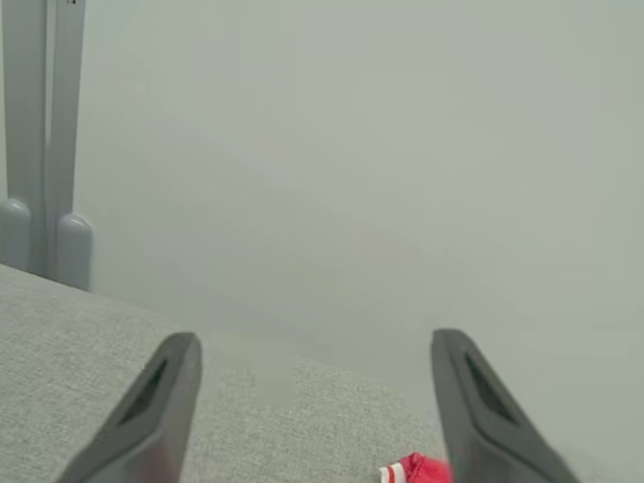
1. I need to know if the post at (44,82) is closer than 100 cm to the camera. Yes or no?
Yes
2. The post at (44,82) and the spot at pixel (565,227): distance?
Approximately 56.3 cm
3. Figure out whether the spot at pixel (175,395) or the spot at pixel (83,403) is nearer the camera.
The spot at pixel (175,395)
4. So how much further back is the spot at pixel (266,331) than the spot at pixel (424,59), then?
Approximately 15.6 cm
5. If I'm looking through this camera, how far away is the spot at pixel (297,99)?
Approximately 58.4 cm
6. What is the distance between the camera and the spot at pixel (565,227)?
Approximately 62.2 cm
